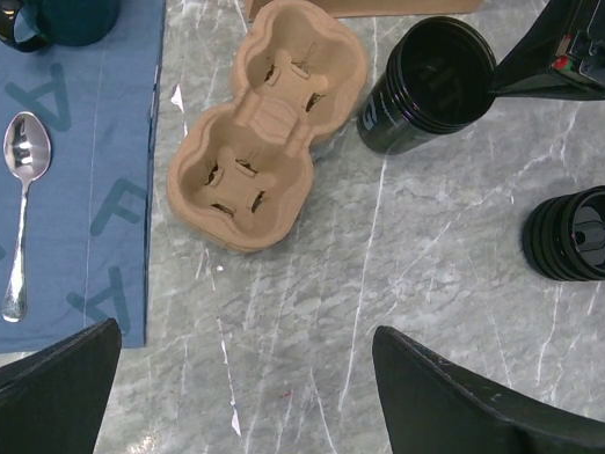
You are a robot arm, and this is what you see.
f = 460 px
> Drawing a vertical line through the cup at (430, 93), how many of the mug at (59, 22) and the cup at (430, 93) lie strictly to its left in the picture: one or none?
One
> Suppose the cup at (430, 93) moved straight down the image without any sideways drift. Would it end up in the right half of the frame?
Yes
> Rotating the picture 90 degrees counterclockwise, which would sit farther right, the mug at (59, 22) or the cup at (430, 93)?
The cup
